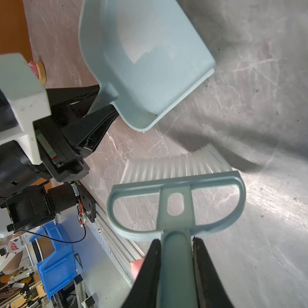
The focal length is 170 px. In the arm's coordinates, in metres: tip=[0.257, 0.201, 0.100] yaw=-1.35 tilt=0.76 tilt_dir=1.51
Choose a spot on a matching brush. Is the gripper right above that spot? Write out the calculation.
Matching brush: pixel (176, 183)
Going straight down, the gripper lands at: (239, 186)
Gap right in the picture ≈ -0.022 m
Gap up in the picture ≈ 0.018 m
Picture right, in the arm's axes = (cos(yaw), sin(yaw)) = (cos(-1.35), sin(-1.35)) = (0.219, -0.976)
Picture up, in the arm's axes = (-sin(yaw), cos(yaw)) = (0.976, 0.219)
Move = gap right * picture right + gap up * picture up = -0.022 * (0.219, -0.976) + 0.018 * (0.976, 0.219) = (0.013, 0.025) m
Target = tip + move = (0.257, 0.201) + (0.013, 0.025) = (0.270, 0.226) m
Length of the move = sqrt(0.013^2 + 0.025^2) = 0.028 m
Lined up (within 0.02 m)? 0.028 >= 0.02, so no
